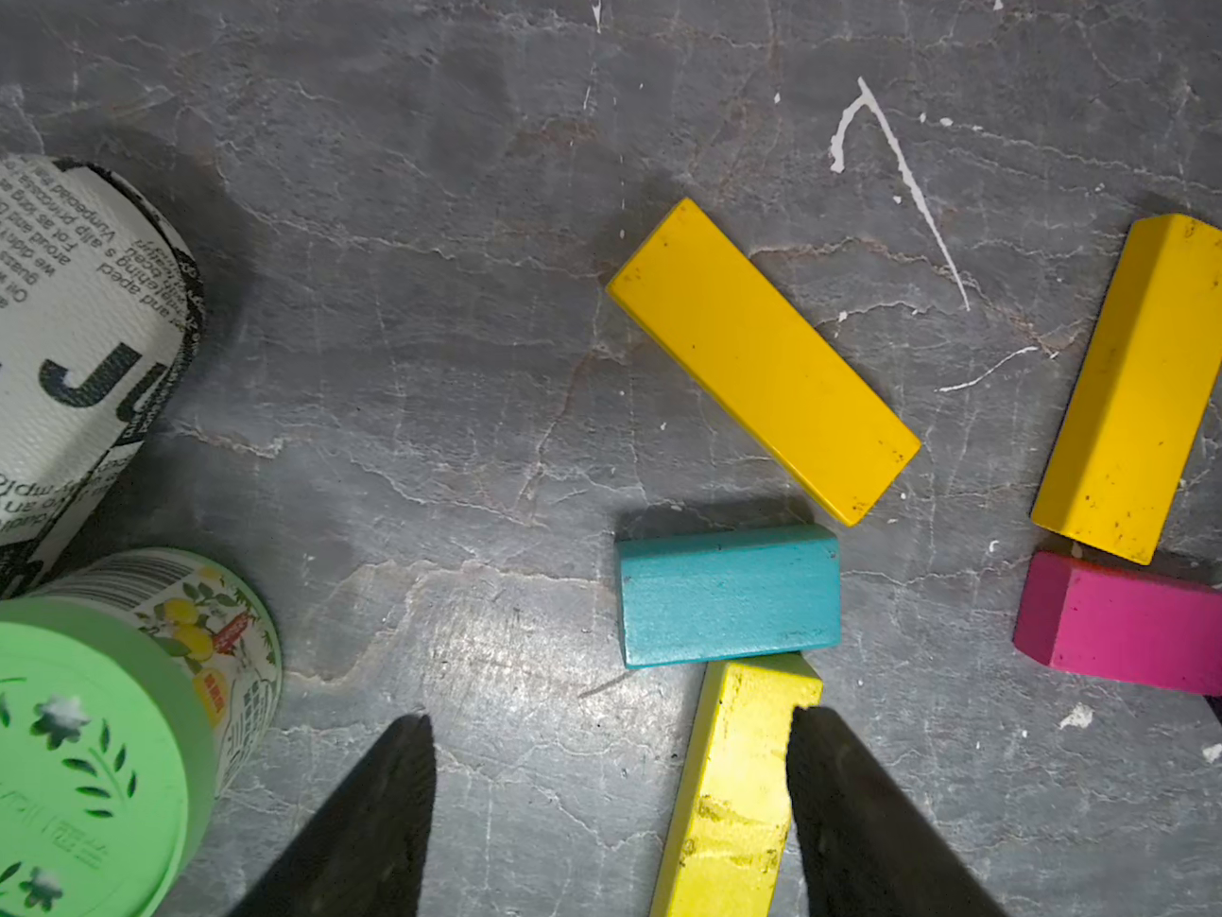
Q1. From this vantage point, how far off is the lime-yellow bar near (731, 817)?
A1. about 17.7cm

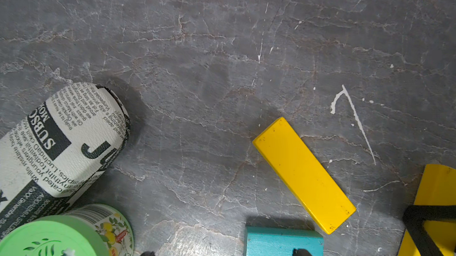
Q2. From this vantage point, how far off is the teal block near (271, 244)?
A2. about 16.2cm

